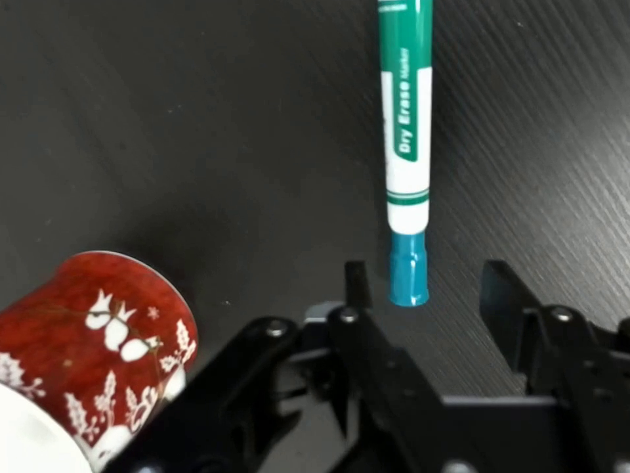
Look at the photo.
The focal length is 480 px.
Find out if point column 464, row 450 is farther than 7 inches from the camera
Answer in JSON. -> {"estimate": false}
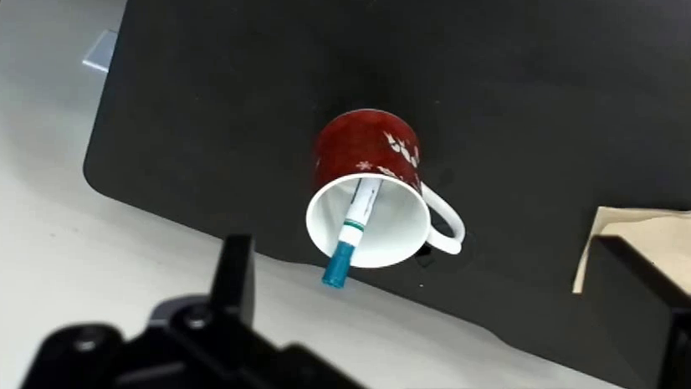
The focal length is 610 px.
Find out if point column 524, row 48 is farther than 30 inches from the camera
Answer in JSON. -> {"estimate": false}
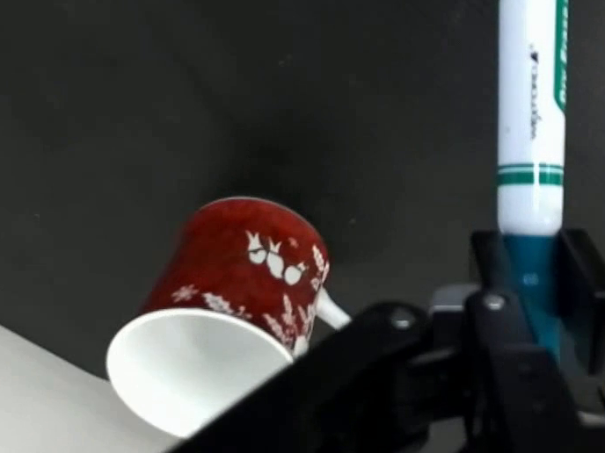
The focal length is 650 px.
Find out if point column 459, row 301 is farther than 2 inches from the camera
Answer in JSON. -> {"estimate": true}
